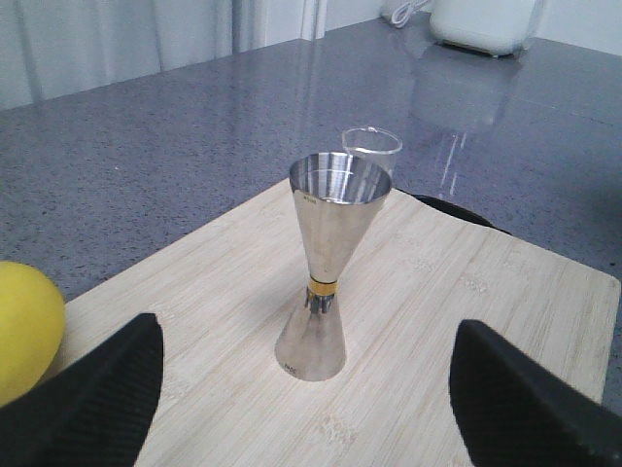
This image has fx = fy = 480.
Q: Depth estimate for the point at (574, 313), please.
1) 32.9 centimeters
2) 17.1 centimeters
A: 1
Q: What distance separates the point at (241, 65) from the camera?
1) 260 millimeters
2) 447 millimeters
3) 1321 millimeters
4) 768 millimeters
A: 4
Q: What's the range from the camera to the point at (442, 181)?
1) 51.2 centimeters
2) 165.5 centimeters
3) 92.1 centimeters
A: 1
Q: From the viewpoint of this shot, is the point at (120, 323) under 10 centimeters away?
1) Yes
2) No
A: 2
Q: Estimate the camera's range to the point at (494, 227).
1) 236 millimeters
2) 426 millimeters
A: 2
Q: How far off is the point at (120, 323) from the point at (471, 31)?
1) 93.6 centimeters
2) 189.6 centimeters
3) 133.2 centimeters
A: 1
